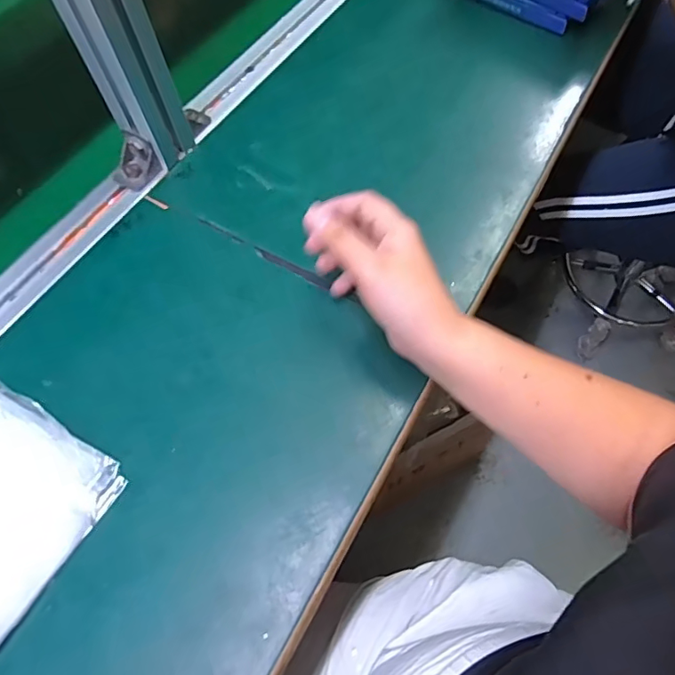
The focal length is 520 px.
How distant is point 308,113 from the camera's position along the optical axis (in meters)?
0.510

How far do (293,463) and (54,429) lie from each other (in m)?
0.159

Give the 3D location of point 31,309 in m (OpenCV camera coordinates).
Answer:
(-0.231, -0.022, 0.431)

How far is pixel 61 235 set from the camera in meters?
0.469

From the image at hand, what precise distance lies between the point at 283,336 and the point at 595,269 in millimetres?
1034

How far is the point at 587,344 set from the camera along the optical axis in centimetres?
113.0

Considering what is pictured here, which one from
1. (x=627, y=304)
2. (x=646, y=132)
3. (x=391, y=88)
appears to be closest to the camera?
(x=391, y=88)

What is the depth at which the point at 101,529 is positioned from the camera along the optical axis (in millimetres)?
348

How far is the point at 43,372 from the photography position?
0.401m

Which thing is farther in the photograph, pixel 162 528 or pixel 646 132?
pixel 646 132

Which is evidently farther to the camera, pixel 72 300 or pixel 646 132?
pixel 646 132

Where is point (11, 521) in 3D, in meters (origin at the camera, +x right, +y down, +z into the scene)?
(-0.197, 0.113, 0.345)

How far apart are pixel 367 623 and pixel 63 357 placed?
1.051 feet

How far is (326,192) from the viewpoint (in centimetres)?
47.6

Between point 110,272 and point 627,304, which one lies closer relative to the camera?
point 110,272

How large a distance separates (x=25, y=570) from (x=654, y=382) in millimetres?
1242

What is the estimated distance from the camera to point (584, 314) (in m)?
1.185

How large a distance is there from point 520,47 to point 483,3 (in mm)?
82

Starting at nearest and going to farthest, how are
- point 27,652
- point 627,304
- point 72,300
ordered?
point 27,652, point 72,300, point 627,304

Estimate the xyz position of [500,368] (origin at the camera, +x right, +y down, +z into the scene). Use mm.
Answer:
(106, 20, 324)

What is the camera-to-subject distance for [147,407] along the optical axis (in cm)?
38.2

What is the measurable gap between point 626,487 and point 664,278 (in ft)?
3.886

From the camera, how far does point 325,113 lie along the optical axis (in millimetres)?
512
